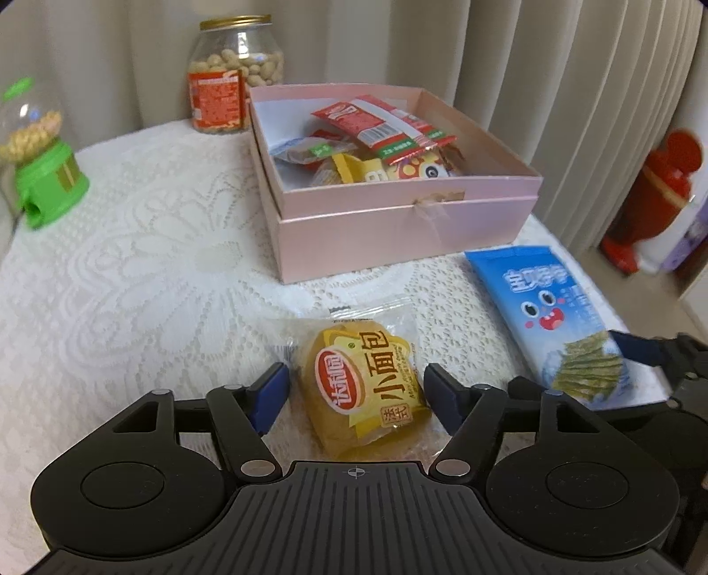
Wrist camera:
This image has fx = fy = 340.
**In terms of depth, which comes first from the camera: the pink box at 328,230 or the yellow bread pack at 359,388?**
yellow bread pack

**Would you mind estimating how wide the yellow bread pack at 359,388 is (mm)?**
47

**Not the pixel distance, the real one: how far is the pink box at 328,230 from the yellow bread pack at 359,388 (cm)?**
9.5

